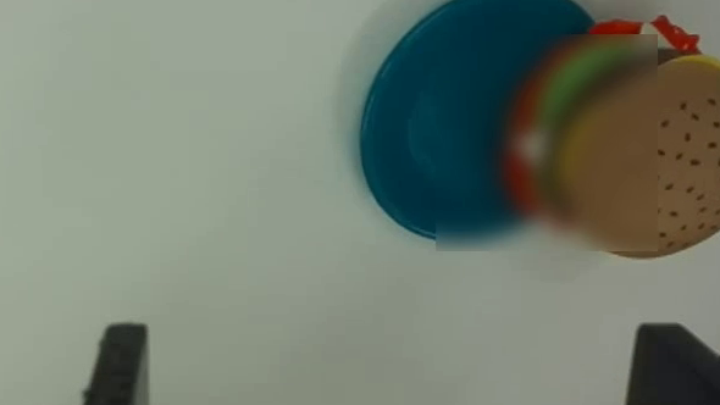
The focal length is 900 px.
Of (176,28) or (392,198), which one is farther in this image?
(392,198)

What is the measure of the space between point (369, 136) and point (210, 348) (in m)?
0.111

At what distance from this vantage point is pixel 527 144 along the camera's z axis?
323mm

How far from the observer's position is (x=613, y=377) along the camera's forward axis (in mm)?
438

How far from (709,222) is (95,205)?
20.8 centimetres

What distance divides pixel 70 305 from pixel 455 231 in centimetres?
15.3

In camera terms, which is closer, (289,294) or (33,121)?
(33,121)

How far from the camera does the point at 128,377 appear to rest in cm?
13.0

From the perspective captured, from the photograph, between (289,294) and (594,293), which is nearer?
(289,294)

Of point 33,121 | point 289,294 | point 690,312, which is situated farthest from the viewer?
point 690,312

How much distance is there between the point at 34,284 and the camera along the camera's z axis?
326 mm

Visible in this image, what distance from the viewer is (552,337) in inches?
16.32

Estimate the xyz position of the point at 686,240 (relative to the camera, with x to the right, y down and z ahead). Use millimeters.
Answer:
(105, 13, 316)

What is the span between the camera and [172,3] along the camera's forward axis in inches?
11.66

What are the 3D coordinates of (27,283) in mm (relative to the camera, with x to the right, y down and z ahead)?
(-126, 31, 325)

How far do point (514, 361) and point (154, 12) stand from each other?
8.91 inches

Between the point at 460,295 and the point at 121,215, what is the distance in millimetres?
149

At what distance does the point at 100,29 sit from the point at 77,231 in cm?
7.7

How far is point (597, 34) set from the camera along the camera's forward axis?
32.2cm

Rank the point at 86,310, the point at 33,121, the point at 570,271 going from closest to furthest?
the point at 33,121
the point at 86,310
the point at 570,271

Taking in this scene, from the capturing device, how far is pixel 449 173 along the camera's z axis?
353 mm

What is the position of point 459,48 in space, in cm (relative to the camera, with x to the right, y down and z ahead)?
(3.4, -5.4, 32.9)

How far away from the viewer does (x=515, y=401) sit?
16.79 inches
